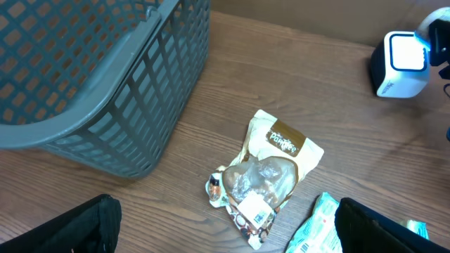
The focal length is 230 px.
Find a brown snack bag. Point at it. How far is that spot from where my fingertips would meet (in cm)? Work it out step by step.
Where the fingertips would meet: at (223, 208), depth ≈ 9.5 cm
Brown snack bag: at (250, 186), depth ≈ 39.0 cm
Forward = object depth − fingertip depth = 39.0 − 9.5 = 29.5 cm
Right of the fingertips ≈ 4.3 cm
Down from the fingertips ≈ 6.7 cm
Distance = √(forward² + right² + down²) = √(29.5² + 4.3² + 6.7²) = 30.6 cm
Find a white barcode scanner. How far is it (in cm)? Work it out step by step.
Position in the image: (399, 60)
Opposite edges: (400, 31), (400, 98)
Apparent size = 98 − 31 = 67 px
Actual size ≈ 14.2 cm
Depth = focal length × actual size / apparent size = 230 × 14.2 / 67 = 48.7 cm
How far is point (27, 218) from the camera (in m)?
0.406
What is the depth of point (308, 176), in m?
0.435
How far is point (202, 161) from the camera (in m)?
0.451
